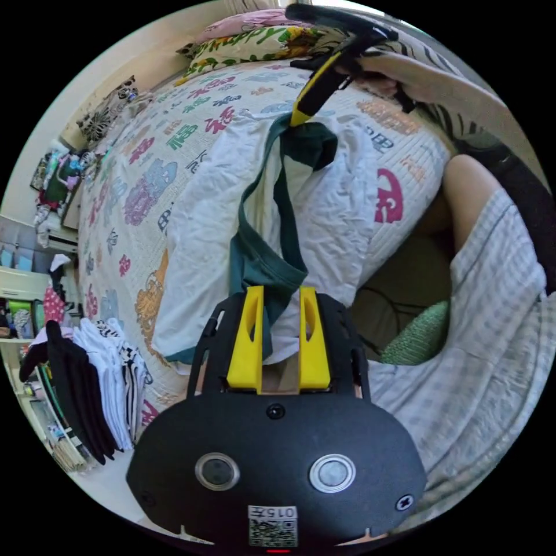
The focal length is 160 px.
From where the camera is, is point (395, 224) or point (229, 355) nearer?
point (229, 355)

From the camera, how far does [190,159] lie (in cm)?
25.0

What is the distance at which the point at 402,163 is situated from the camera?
197 mm

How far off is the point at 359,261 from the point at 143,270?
1.248 feet

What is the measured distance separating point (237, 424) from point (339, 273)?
0.685 ft

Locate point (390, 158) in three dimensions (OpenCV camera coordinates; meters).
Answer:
(0.196, -0.224, 0.200)

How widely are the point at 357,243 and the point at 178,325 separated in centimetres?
27.9

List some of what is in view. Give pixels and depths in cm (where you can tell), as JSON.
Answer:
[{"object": "white t-shirt", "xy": [202, 231], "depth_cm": 21.4}, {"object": "teal hem", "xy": [255, 260]}]

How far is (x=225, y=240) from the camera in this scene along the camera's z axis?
0.698 feet

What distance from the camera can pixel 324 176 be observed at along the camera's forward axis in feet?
0.692

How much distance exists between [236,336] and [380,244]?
242mm

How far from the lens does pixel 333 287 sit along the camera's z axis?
21.9 centimetres

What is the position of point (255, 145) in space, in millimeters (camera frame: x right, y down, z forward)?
(-46, -250, 228)

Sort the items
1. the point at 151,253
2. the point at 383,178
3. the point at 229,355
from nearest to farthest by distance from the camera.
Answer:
1. the point at 229,355
2. the point at 383,178
3. the point at 151,253

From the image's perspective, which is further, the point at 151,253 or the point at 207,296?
the point at 151,253

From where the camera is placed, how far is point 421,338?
0.595 feet

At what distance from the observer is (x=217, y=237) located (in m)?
0.213

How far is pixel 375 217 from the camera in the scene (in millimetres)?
208
